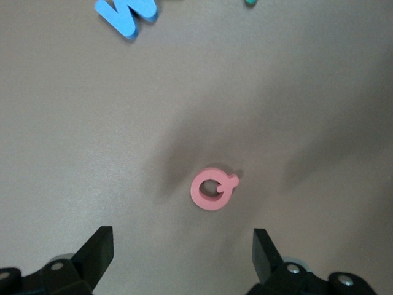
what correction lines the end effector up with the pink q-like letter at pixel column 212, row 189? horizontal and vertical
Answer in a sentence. Adjust 2.1 cm to the right and 2.8 cm up.
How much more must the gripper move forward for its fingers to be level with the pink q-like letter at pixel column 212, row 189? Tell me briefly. 3.0 cm or so.
